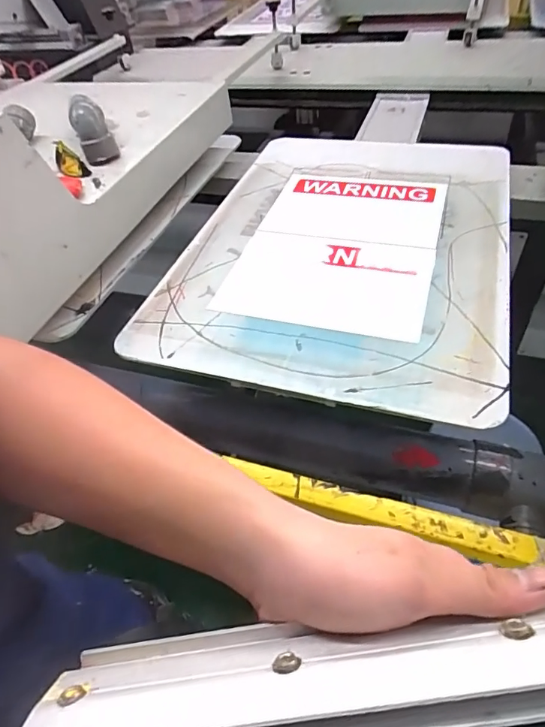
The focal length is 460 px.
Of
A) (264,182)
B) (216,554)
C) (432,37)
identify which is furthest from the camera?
(432,37)

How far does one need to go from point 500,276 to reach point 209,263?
0.531 metres

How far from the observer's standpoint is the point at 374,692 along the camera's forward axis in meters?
0.169

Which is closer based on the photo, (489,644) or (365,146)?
(489,644)

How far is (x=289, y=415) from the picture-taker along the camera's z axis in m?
0.854

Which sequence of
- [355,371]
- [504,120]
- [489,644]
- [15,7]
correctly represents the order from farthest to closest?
[504,120], [15,7], [355,371], [489,644]

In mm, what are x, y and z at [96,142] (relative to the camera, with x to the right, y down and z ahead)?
(-346, -434, 904)

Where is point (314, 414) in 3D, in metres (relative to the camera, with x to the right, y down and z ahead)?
(0.077, 0.094, 0.853)

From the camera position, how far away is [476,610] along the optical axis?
190 mm

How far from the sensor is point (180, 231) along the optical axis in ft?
5.276

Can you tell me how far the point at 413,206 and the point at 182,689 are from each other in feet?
3.336

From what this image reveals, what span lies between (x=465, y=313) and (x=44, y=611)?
688 mm

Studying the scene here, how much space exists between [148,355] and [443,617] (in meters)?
0.610

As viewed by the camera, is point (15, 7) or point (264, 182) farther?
point (15, 7)

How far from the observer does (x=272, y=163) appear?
1.229 metres

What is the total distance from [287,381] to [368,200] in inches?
23.20

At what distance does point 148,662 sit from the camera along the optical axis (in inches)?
8.32

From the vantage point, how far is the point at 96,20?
65.12 inches

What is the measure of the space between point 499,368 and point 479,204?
49.0 centimetres

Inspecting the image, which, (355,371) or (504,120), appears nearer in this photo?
(355,371)

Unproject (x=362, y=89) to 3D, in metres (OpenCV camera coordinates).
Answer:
(0.331, -1.010, 1.700)

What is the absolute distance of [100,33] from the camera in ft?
5.696

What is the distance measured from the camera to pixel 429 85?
5.033 feet
